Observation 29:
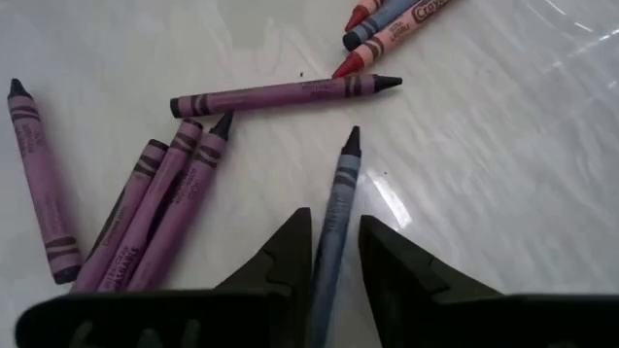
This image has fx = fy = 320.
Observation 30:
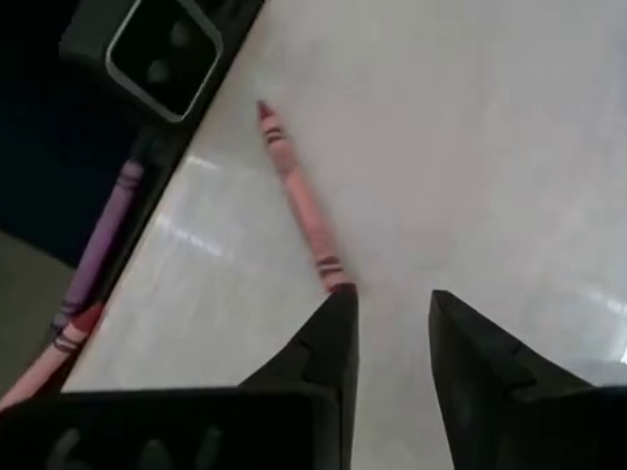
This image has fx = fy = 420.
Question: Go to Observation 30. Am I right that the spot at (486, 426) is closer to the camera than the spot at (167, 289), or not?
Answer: Yes

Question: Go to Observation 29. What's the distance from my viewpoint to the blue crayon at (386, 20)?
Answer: Around 12.2 cm

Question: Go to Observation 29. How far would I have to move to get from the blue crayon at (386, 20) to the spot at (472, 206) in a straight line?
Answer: Around 7.6 cm

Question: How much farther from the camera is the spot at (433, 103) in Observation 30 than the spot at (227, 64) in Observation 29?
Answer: 6.6 cm

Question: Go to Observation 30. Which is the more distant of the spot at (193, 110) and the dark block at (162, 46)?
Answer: The spot at (193, 110)

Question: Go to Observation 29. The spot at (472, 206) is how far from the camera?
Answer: Around 10.2 cm

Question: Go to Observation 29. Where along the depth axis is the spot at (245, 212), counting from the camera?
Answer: Around 10.5 cm

